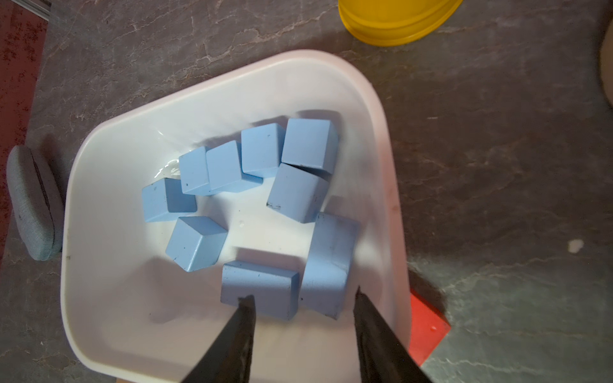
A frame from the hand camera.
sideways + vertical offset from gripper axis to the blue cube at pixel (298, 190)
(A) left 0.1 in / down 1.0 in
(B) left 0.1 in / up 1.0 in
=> B
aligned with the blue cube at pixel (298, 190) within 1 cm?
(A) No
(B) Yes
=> A
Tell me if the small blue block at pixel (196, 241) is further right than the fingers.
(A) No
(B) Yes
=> A
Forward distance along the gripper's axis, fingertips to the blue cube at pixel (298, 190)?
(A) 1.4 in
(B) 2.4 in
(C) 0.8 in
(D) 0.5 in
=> B
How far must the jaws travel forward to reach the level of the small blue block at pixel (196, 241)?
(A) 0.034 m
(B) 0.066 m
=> B
